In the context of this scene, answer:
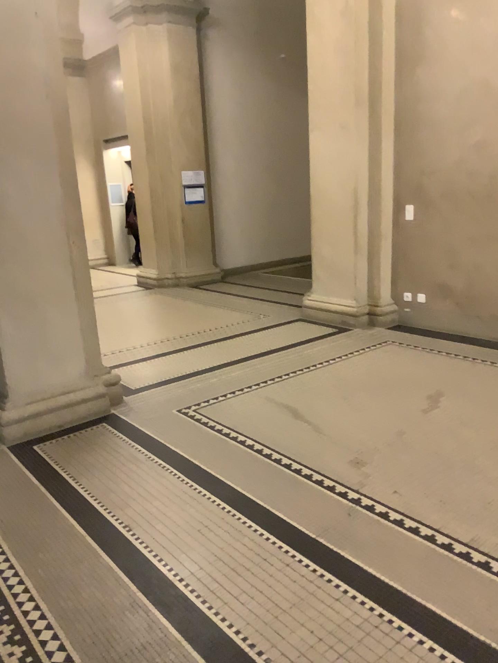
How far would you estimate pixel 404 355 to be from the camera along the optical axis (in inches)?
183

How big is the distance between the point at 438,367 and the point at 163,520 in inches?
106

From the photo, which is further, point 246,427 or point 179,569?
point 246,427

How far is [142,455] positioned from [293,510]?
105 centimetres

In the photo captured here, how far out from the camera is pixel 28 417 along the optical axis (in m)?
3.52

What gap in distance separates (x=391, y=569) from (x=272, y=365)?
2.55m

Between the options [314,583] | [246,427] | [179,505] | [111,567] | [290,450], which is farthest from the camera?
[246,427]

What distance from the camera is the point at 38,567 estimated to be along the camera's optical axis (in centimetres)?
223

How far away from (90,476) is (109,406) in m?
0.95

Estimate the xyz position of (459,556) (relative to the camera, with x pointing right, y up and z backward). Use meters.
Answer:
(0.84, -0.92, -2.17)

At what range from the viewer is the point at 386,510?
252 cm

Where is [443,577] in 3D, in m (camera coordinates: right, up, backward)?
(0.74, -0.96, -2.06)

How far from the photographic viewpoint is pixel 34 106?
129 inches

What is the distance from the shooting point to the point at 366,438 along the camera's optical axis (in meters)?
3.26

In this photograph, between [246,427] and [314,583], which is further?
[246,427]

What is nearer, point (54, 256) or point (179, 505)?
point (179, 505)

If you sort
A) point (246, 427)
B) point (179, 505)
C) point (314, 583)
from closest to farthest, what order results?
point (314, 583)
point (179, 505)
point (246, 427)

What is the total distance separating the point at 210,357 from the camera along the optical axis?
4.82m

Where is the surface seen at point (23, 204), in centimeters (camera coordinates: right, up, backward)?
(-138, 74, -337)

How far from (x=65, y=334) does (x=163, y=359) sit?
1263 mm

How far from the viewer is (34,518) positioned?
261 centimetres

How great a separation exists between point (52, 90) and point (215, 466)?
2443 mm

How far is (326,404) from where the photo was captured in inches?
148
